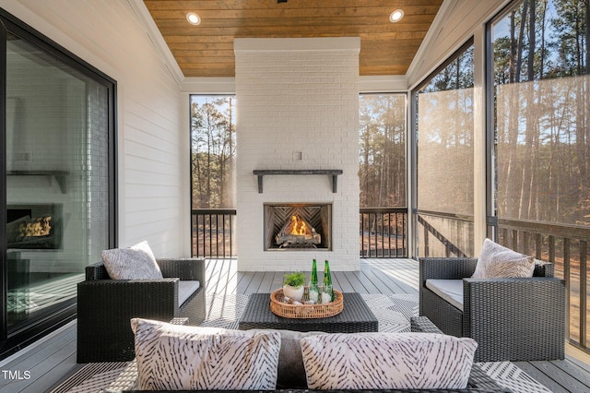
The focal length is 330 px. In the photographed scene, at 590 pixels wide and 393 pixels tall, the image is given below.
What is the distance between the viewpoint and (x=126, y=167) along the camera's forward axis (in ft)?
12.4

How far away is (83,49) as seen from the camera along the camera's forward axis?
10.1ft

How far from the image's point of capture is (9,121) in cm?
232

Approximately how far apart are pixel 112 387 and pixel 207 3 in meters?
4.33

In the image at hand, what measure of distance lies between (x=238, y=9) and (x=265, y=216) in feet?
8.99

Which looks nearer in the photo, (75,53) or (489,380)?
(489,380)

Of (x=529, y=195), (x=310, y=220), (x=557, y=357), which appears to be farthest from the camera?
(x=310, y=220)

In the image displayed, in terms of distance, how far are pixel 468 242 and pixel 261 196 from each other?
2.73 m

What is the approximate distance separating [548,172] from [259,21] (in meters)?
3.71

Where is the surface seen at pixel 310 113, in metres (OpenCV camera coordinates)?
(0.22, -1.19, 4.73)

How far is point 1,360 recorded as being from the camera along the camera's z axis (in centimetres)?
217

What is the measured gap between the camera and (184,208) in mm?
5531

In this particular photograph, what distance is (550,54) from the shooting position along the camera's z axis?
103 inches

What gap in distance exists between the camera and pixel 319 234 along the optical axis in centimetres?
498

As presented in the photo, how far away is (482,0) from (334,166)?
250 cm

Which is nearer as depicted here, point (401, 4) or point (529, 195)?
point (529, 195)

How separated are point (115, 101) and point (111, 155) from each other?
1.97 feet

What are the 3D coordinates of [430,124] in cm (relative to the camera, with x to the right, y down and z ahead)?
(199, -106, 480)

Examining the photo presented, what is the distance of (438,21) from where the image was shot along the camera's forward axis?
426cm

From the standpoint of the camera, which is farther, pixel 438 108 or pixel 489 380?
pixel 438 108

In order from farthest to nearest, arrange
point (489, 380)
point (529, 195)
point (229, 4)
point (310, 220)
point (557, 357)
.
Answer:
point (310, 220)
point (229, 4)
point (529, 195)
point (557, 357)
point (489, 380)

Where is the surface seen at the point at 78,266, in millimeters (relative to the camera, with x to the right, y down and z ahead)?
(-2024, 652, 3076)

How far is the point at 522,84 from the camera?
9.64 feet
